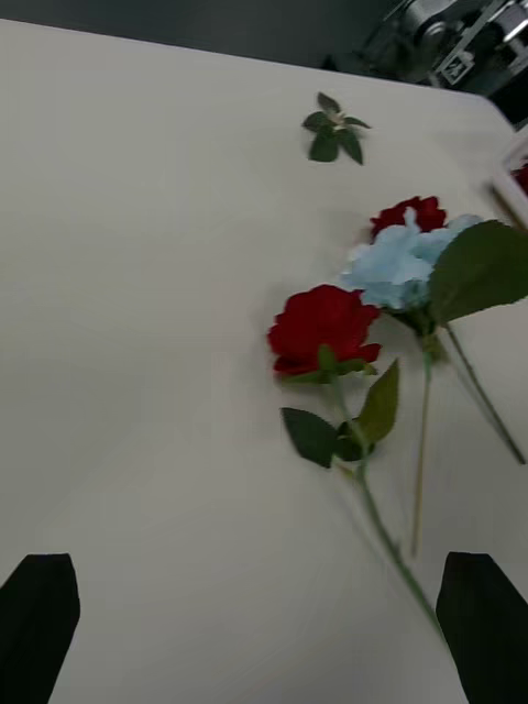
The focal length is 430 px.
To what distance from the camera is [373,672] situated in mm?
280

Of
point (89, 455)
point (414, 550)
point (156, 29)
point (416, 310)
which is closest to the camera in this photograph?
point (89, 455)

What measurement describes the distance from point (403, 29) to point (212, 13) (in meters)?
0.96

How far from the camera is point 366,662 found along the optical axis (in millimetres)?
281

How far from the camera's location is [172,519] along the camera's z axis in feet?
0.86

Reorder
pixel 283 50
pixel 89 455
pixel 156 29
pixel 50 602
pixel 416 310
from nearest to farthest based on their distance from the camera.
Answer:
pixel 50 602, pixel 89 455, pixel 416 310, pixel 156 29, pixel 283 50

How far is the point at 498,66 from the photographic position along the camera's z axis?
1705 mm

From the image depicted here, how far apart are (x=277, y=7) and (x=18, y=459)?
3.12 meters

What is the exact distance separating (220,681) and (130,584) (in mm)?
74

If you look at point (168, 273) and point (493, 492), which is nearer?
point (168, 273)

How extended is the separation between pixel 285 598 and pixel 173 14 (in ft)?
8.03

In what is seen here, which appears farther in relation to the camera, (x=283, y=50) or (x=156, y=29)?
(x=283, y=50)

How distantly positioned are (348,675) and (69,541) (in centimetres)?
19.4

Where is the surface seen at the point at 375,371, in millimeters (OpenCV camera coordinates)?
(104, 17, 395)

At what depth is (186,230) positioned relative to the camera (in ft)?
1.22

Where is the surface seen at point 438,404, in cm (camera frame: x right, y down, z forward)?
(17.7, 5.2, 43.0)

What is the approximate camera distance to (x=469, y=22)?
1.83 meters

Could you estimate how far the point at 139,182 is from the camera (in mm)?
373

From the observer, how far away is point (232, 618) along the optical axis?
25.5 centimetres

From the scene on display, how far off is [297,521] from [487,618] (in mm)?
230

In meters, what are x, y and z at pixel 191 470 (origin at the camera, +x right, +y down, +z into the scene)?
(-0.046, 0.078, 0.283)

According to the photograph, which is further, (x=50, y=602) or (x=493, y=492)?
(x=493, y=492)

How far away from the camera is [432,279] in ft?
1.23
